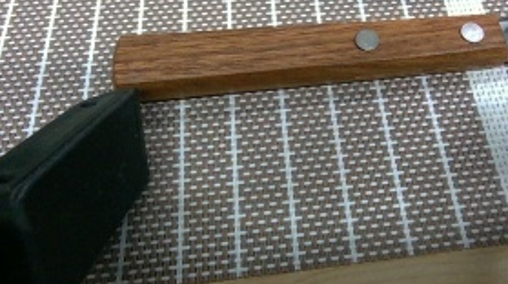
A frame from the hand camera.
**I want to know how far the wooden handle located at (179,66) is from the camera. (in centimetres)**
9.5 centimetres.

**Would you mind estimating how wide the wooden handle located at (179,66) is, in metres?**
0.015 metres.

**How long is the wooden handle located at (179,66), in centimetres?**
9.7 centimetres.

